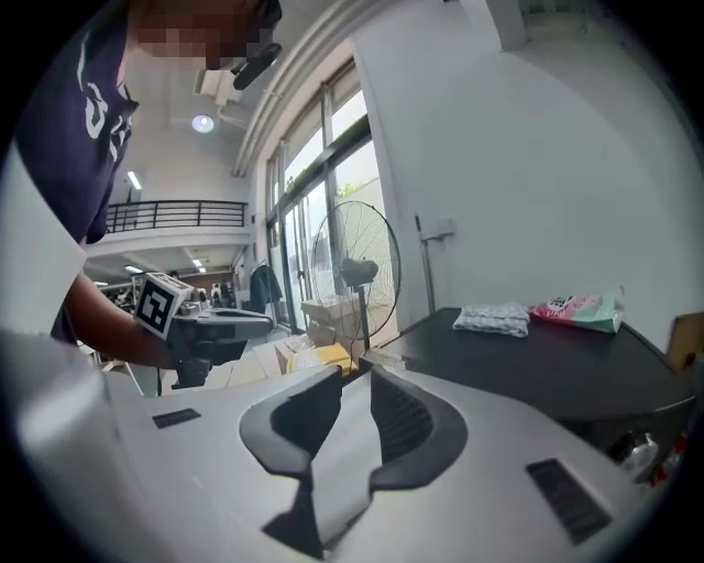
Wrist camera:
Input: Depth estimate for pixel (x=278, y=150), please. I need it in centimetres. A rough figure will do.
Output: approximately 333 centimeters
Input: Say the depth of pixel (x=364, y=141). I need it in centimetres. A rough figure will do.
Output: approximately 156 centimeters
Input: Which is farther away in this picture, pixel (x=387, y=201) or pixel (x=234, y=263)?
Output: pixel (x=234, y=263)
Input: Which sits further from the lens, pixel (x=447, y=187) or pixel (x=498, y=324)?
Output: pixel (x=447, y=187)
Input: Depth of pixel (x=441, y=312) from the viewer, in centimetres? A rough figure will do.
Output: approximately 60 centimeters
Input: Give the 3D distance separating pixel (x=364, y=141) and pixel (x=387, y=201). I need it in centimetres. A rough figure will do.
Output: approximately 118 centimeters
